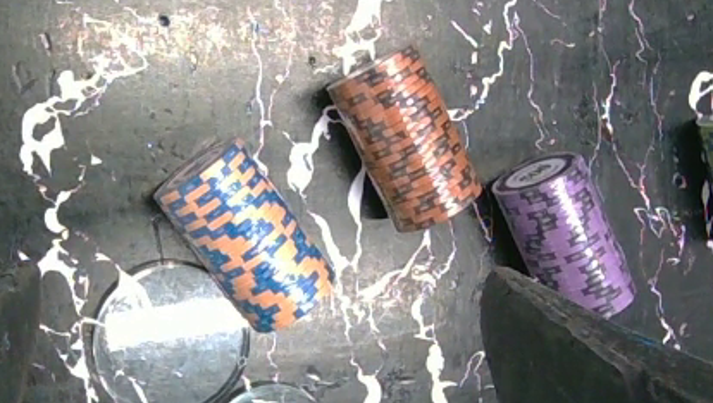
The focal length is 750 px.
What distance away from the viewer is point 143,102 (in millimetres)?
289

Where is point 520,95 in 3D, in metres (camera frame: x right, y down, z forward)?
(0.075, -0.049, 0.355)

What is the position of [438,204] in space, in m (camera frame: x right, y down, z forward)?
(0.031, 0.001, 0.300)

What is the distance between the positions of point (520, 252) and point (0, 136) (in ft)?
0.772

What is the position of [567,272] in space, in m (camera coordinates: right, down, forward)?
(0.089, 0.031, 0.332)

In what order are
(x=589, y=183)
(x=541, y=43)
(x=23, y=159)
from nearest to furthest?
(x=23, y=159), (x=589, y=183), (x=541, y=43)

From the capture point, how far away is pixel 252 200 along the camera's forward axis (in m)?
0.271

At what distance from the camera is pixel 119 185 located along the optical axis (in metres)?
0.288

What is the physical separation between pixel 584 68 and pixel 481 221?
0.090m

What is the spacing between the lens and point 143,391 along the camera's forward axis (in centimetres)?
29.8

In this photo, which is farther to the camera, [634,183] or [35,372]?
[634,183]

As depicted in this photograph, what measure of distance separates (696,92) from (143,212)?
28.2 cm

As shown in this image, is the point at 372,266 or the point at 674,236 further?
the point at 674,236

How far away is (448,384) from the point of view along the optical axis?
0.353 metres

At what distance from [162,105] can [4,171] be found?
0.217 feet

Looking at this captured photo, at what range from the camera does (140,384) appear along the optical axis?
297 millimetres

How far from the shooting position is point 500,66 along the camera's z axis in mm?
350

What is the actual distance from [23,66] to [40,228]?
0.063 m

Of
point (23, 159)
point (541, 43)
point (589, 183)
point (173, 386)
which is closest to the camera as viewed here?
point (23, 159)

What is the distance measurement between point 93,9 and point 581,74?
0.743 feet

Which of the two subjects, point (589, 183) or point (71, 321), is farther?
point (589, 183)

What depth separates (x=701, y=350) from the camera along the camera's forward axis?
1.345 ft

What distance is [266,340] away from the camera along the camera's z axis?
0.317m
